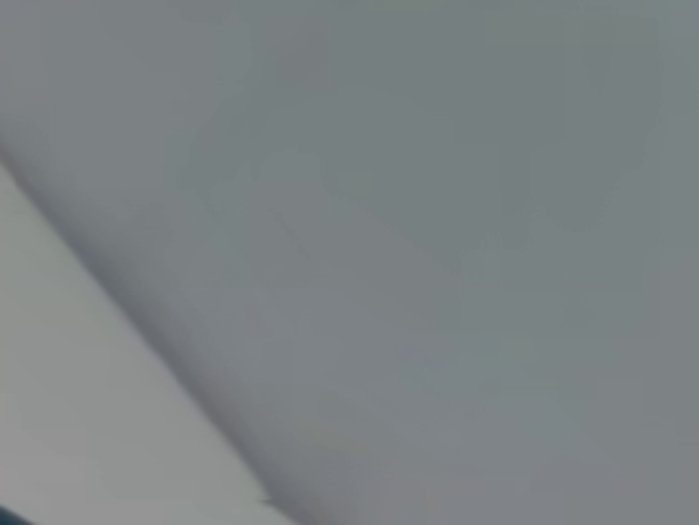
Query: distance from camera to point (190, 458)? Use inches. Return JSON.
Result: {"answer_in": 29.4}
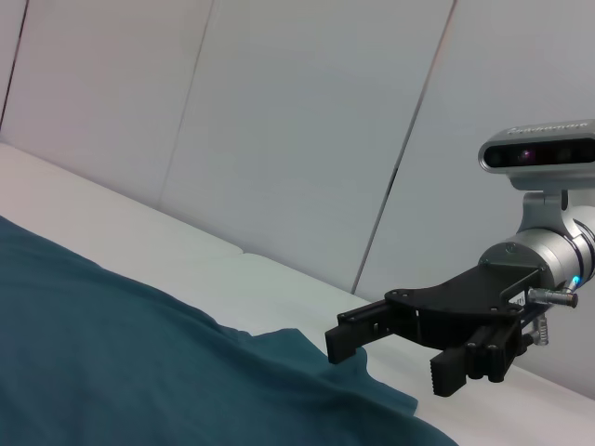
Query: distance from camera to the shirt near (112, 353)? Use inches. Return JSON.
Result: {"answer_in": 18.2}
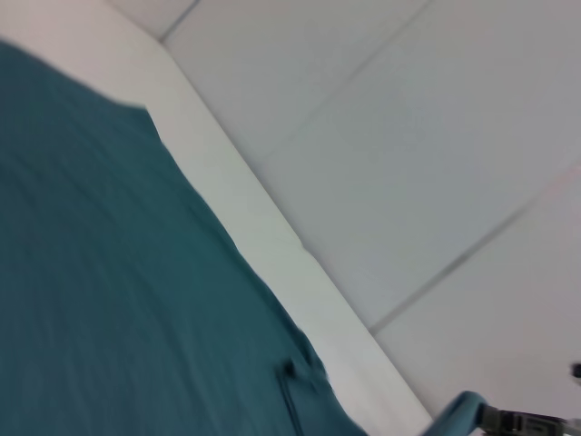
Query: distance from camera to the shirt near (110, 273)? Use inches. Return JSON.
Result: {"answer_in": 17.1}
